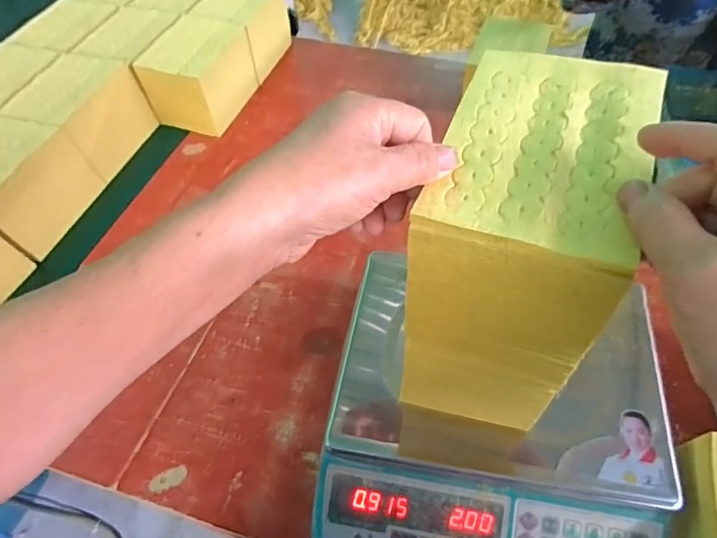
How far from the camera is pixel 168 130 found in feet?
2.80

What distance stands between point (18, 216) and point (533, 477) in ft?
2.32

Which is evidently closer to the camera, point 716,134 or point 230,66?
point 716,134

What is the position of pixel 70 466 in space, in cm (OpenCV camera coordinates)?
(-29.4, 20.3, 47.8)

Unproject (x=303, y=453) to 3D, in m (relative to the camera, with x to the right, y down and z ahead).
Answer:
(-0.059, 0.198, 0.491)

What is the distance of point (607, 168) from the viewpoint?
254mm

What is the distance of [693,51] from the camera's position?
32.45 inches

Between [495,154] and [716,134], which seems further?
[495,154]

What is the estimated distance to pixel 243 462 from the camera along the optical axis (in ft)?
1.60

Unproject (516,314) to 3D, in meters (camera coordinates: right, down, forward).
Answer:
(0.097, 0.028, 0.279)

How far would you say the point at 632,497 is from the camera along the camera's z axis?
1.196 ft

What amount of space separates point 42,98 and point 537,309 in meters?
0.77

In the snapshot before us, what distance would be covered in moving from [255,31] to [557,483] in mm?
844

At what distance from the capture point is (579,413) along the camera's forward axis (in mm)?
451

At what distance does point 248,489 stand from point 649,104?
477 millimetres

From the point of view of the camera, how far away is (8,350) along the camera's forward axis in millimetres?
215

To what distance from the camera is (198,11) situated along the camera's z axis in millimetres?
847

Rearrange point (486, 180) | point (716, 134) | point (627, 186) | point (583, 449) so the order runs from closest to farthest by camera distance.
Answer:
1. point (716, 134)
2. point (627, 186)
3. point (486, 180)
4. point (583, 449)

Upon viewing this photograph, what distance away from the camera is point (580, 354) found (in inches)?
11.17

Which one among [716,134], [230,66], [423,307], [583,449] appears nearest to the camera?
[716,134]

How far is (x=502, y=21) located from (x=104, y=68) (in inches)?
25.01

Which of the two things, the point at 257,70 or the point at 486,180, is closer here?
the point at 486,180

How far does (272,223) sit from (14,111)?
2.260ft
